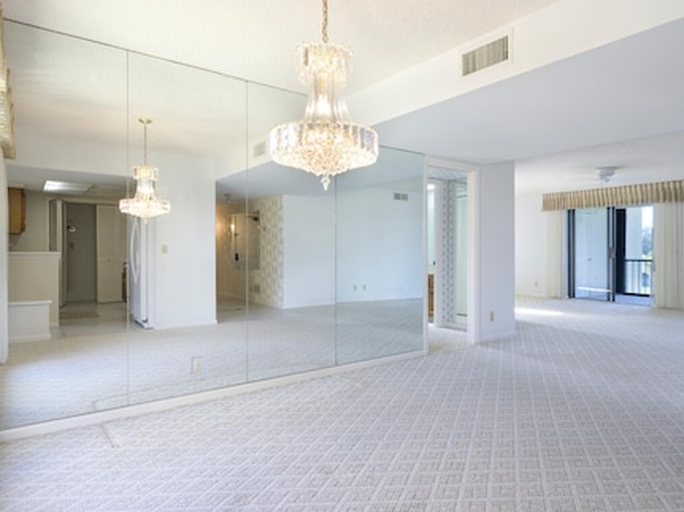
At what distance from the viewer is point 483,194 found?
6067mm

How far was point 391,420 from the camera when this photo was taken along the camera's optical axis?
327 centimetres

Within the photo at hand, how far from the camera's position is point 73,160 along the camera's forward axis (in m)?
3.62

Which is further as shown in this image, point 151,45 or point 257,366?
point 257,366

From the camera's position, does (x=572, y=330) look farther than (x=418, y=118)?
Yes

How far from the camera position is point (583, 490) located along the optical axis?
218 cm

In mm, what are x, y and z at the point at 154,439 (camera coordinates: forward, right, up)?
(3083, -1210, -1214)

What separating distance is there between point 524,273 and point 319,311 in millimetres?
8585

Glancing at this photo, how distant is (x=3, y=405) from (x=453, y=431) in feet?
10.4

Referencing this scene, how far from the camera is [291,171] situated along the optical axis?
473cm

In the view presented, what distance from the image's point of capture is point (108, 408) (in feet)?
11.7

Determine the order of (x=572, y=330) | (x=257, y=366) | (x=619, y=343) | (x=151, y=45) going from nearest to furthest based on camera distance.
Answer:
(x=151, y=45) < (x=257, y=366) < (x=619, y=343) < (x=572, y=330)

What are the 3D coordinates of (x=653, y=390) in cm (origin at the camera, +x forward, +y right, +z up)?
(368, 275, -119)

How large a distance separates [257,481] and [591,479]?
5.90 ft

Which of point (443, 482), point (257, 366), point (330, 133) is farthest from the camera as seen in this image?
point (257, 366)

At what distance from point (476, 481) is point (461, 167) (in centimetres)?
442

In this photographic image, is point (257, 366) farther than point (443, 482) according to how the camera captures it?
Yes

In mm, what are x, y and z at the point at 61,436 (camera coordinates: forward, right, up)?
(3222, -1866, -1222)

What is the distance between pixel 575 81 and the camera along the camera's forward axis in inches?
122

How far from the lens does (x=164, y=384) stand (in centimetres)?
385

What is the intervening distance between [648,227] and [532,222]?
9.03ft

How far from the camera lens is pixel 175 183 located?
12.9 ft

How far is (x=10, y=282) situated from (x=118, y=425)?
132cm
